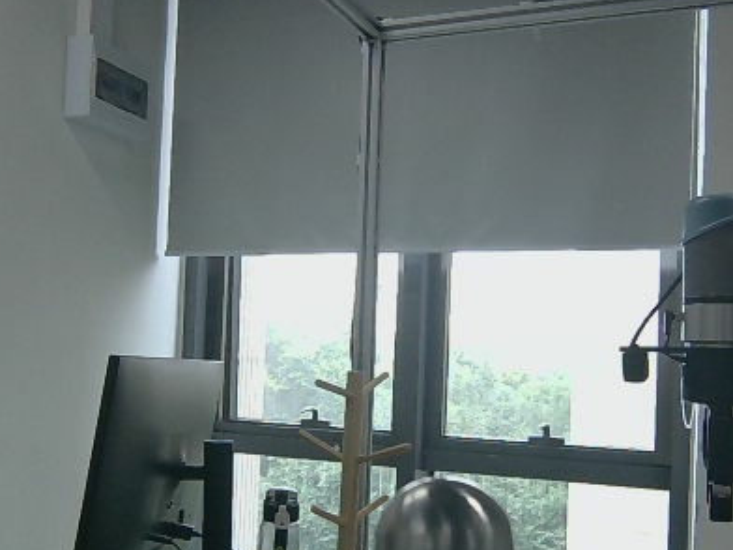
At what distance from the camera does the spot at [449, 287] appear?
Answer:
about 117.1 in
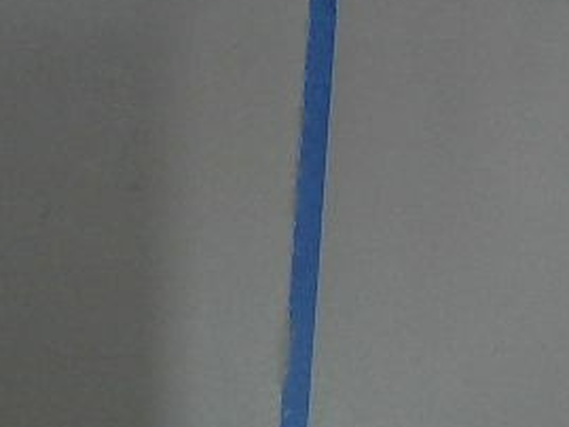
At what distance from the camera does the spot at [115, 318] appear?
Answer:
about 14.1 in
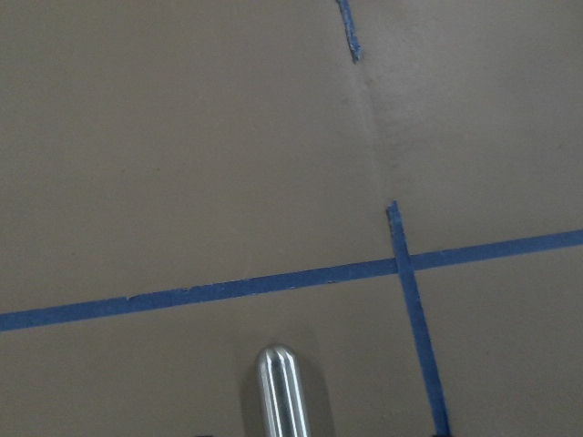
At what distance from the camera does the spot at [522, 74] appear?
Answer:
about 12.4 in
